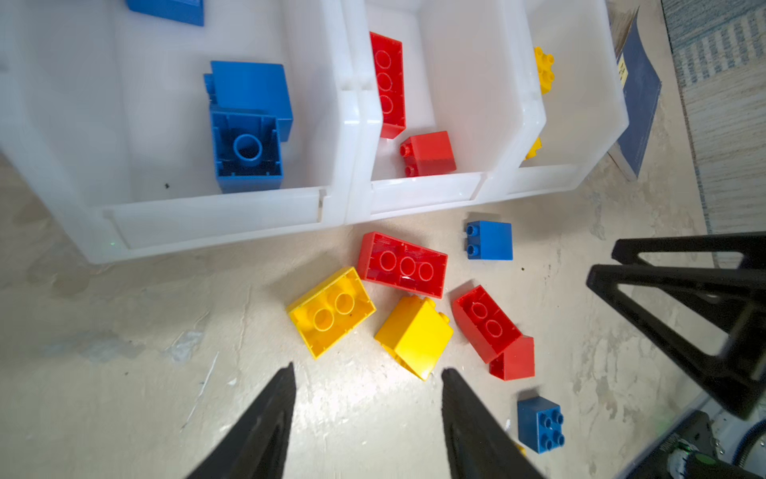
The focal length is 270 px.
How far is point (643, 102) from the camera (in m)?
0.373
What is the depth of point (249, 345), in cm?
16.7
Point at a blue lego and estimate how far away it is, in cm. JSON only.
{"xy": [541, 418], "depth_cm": 23.0}
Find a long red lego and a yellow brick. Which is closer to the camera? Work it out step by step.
Long red lego: at (397, 263), depth ≈ 19.0 cm
Yellow brick: at (331, 310), depth ≈ 16.6 cm
Depths: 16.6 < 19.0
Closer: yellow brick
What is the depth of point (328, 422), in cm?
18.0
